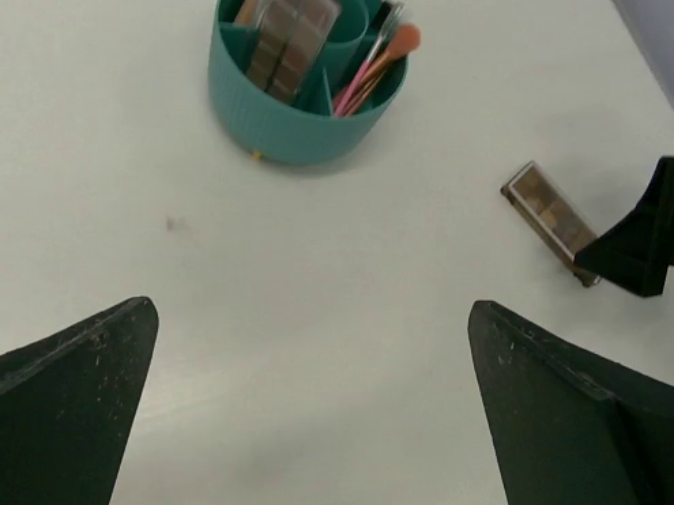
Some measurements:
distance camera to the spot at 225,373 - 38.2 cm.
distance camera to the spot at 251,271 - 41.4 cm.
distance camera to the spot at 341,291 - 43.3 cm.
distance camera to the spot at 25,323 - 35.1 cm.
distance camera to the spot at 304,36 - 34.7 cm.
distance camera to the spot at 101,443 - 11.6 cm.
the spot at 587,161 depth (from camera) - 57.8 cm.
